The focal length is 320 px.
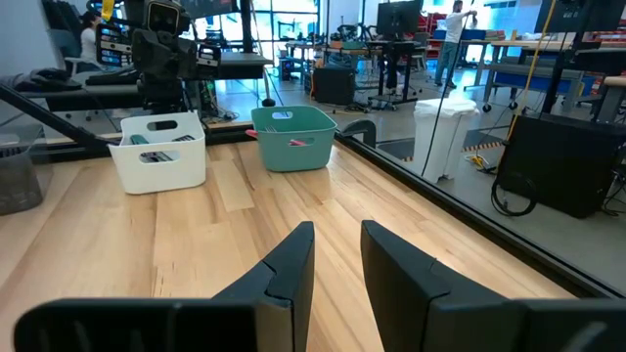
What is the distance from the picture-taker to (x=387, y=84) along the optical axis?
5033mm

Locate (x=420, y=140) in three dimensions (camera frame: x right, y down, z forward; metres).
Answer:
(0.834, -0.288, 2.411)

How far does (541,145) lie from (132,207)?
2367 mm

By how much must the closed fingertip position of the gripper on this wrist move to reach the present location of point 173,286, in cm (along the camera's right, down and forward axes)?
(-14.7, 9.0, 20.6)

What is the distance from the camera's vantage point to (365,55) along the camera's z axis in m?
4.819

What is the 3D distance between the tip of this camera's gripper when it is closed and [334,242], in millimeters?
286

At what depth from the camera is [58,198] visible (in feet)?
1.586

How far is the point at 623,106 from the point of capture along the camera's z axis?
2.106 m

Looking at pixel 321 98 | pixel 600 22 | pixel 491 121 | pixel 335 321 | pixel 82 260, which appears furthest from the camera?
pixel 321 98

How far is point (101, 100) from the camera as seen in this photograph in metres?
1.005

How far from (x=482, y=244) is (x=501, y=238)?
0.024 meters

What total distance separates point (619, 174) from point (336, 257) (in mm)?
2447

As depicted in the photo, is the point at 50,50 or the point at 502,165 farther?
the point at 50,50

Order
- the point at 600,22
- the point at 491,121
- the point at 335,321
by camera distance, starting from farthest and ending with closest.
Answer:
the point at 491,121
the point at 600,22
the point at 335,321

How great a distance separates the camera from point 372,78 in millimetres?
5324

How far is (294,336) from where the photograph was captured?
0.206 ft

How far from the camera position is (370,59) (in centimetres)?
508.9

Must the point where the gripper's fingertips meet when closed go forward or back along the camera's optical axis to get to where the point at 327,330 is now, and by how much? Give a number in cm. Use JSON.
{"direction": "forward", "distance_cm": 16.2}

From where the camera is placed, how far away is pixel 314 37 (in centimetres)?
493.9

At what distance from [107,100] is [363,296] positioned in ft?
3.488

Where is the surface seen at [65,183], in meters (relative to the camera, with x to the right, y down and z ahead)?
(-0.415, 0.009, 0.530)

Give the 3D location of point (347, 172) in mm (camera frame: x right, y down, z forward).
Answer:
(68, -10, 580)

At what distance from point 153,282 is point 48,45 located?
655.4 centimetres

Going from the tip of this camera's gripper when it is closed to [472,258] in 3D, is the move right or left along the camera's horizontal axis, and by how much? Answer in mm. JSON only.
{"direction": "right", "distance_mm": 176}

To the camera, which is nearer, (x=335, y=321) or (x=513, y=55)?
(x=335, y=321)

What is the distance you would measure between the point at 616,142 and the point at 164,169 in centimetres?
235.4

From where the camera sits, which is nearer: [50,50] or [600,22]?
[600,22]
